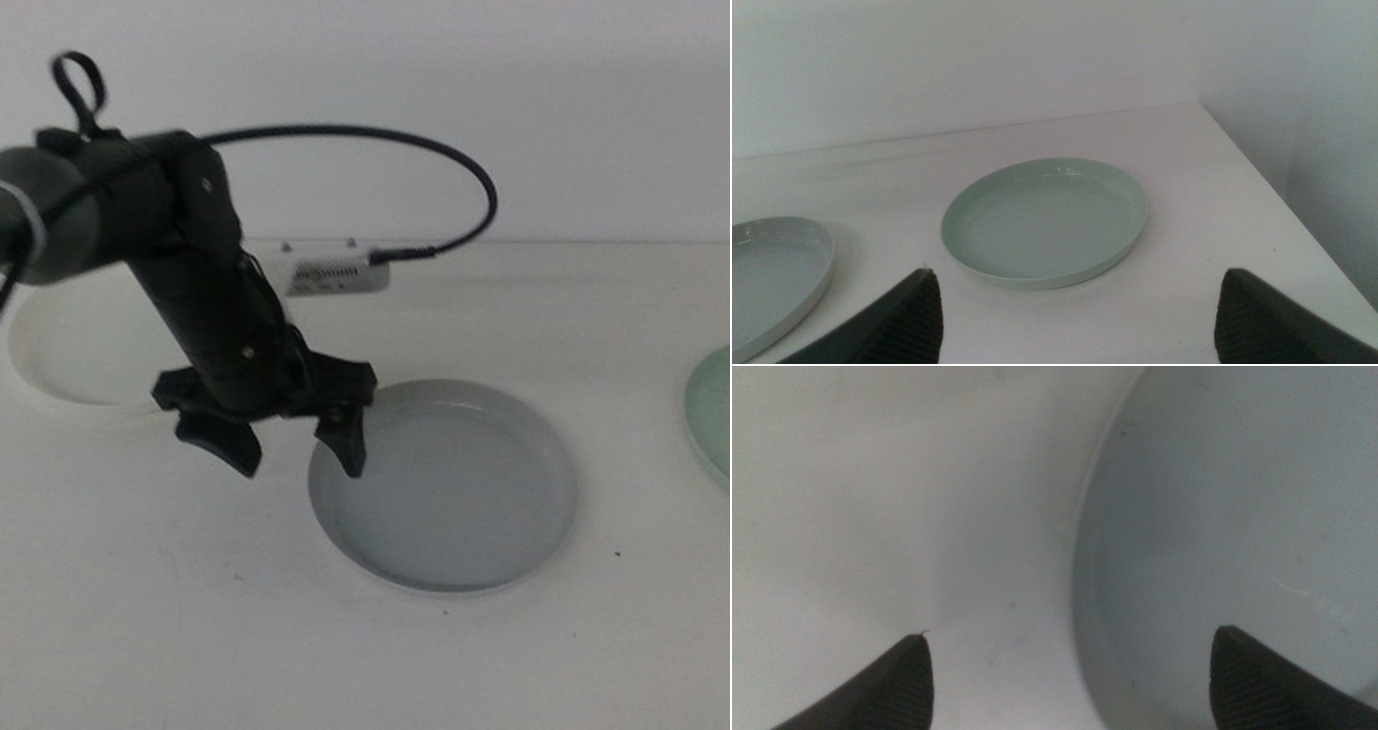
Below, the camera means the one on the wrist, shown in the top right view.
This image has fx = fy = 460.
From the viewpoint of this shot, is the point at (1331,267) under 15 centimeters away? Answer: No
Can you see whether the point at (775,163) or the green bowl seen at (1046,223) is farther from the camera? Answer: The point at (775,163)
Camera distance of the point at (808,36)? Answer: 56.8 centimeters
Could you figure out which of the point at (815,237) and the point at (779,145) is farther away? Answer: The point at (779,145)
